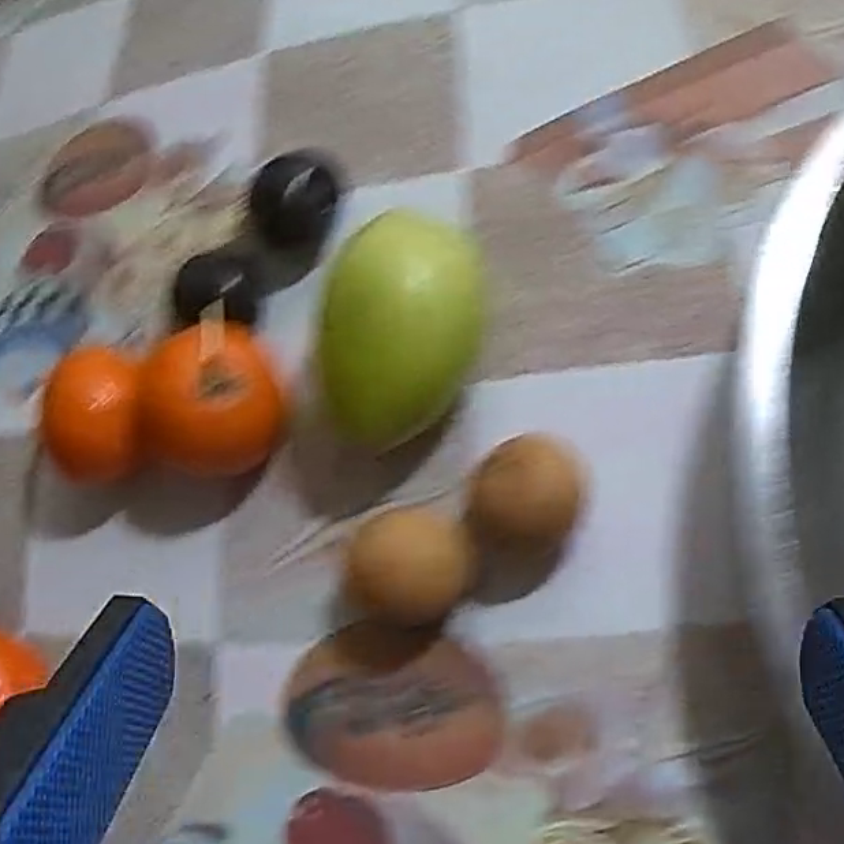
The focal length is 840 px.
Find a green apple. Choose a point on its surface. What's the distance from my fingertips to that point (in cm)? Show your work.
Where the fingertips would meet: at (487, 607), depth ≈ 12.9 cm
Green apple: at (404, 284), depth ≈ 17.3 cm
Ahead = object depth - fingertip depth = 17.3 - 12.9 = 4.4 cm
Right of the fingertips ≈ -1.7 cm
Down from the fingertips ≈ -5.6 cm
Distance = √(ahead² + right² + down²) = √(4.4² + (-1.7)² + (-5.6)²) = 7.3 cm
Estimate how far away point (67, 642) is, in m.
0.199
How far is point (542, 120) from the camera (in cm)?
22.0
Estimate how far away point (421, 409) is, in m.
0.177
